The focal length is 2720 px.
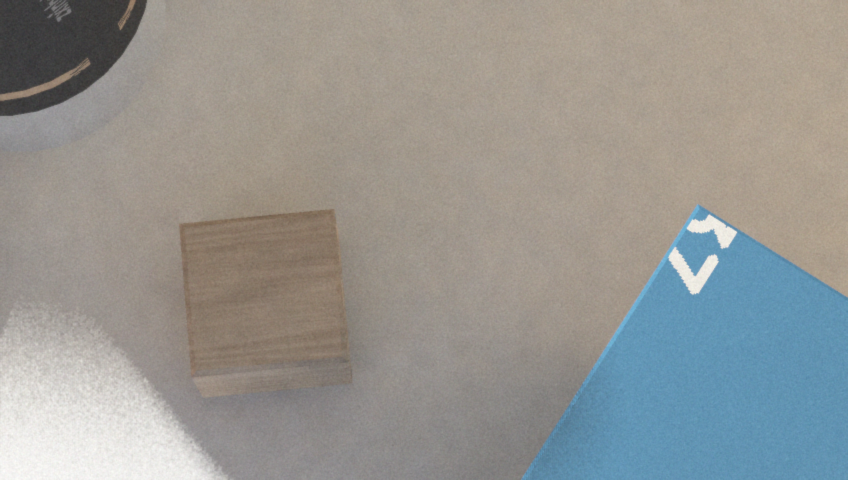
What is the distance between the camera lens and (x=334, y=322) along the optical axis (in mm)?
683

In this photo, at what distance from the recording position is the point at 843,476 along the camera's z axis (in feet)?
1.692

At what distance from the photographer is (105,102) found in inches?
28.19

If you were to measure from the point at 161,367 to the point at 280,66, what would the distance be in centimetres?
8.8

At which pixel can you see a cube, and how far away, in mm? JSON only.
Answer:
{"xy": [265, 303], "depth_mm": 684}

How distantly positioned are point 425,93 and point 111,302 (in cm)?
10.1

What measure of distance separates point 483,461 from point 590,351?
1.61 inches

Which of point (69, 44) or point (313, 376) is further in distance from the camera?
point (313, 376)

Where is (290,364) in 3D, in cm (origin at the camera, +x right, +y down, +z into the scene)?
(-3.3, 3.1, 68.1)

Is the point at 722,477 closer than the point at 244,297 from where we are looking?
Yes

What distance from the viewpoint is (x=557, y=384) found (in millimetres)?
719

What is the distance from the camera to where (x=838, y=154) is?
73.1 centimetres

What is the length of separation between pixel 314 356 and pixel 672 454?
181mm

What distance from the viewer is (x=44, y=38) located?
64.0cm

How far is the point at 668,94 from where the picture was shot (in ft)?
2.411

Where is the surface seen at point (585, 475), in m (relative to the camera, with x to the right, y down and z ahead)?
(0.031, 0.045, 0.516)

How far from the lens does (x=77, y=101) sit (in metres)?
0.700

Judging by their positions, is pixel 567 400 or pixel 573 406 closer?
pixel 573 406
